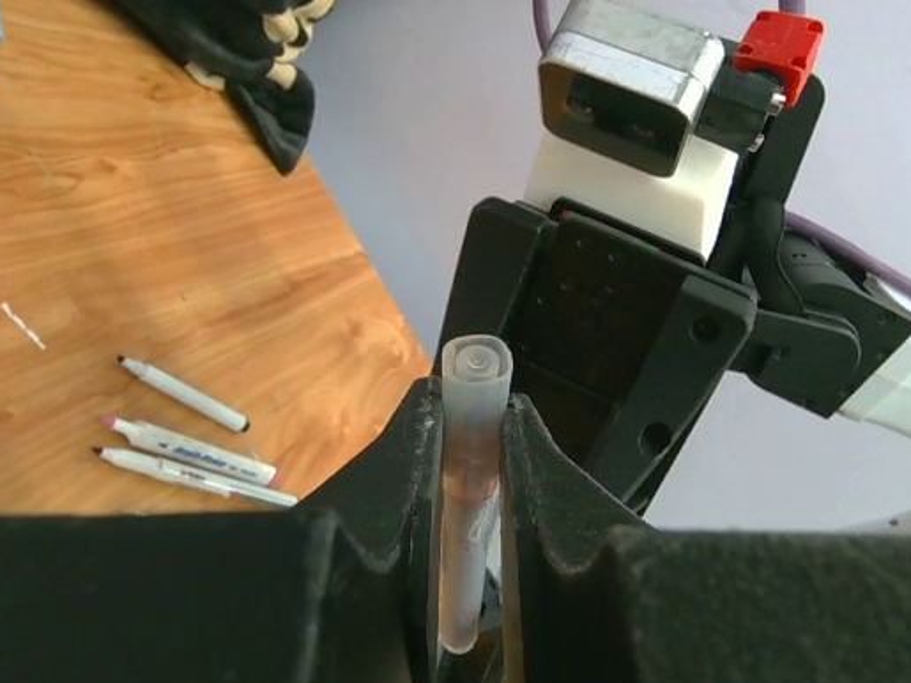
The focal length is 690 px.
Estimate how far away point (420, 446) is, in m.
0.106
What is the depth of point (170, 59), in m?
0.523
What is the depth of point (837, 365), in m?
0.276
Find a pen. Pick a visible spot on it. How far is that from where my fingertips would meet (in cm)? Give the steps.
Where the fingertips would meet: at (474, 404), depth ≈ 14.9 cm
Pen: at (154, 377), depth ≈ 35.5 cm
Forward = object depth - fingertip depth = 35.5 - 14.9 = 20.6 cm
Right of the fingertips ≈ -16.6 cm
Down from the fingertips ≈ 1.3 cm
Straight-line distance = sqrt(forward^2 + right^2 + down^2) = sqrt(20.6^2 + (-16.6)^2 + 1.3^2) = 26.5 cm
